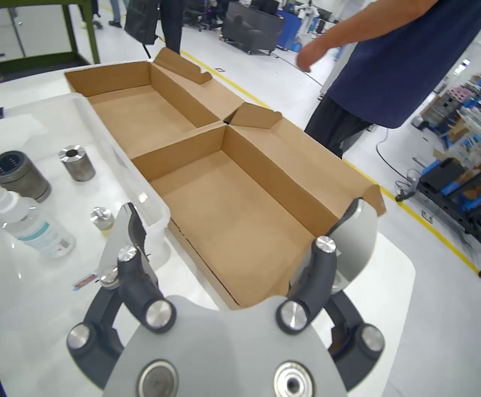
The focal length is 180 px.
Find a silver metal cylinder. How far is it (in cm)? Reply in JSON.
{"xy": [74, 157], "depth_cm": 27.7}
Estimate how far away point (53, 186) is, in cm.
29.5
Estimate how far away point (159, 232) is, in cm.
20.8
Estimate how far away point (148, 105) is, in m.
0.471
